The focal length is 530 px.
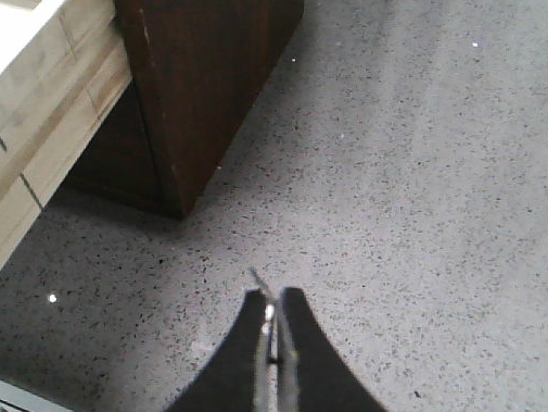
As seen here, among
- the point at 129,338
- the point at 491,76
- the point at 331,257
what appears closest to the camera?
the point at 129,338

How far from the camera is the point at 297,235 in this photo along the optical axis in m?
0.338

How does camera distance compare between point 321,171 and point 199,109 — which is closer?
point 199,109

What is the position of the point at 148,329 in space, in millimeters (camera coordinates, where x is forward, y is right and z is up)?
(302, -70, -69)

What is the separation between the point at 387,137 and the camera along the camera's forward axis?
0.390m

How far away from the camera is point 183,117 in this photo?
0.964 ft

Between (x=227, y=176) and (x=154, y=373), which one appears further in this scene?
(x=227, y=176)

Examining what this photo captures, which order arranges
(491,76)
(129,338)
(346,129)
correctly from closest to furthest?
(129,338)
(346,129)
(491,76)

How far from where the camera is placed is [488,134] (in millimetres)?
391

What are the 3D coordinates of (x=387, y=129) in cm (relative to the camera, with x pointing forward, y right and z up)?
(39.5, 8.5, 5.7)

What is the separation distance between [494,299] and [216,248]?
6.56 inches

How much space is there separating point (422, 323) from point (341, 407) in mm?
243

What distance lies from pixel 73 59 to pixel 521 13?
1.417ft

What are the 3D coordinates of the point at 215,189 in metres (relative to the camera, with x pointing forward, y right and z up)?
(0.360, -0.040, 0.011)

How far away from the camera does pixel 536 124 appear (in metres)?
0.396

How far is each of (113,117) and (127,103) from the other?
0.69 inches

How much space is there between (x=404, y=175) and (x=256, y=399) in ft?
1.016

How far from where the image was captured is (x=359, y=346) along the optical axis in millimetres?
294

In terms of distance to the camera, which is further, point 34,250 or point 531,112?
point 531,112

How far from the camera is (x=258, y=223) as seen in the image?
34.3cm

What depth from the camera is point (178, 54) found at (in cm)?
26.6

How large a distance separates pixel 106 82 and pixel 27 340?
15.6 centimetres

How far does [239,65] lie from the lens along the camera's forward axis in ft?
1.161
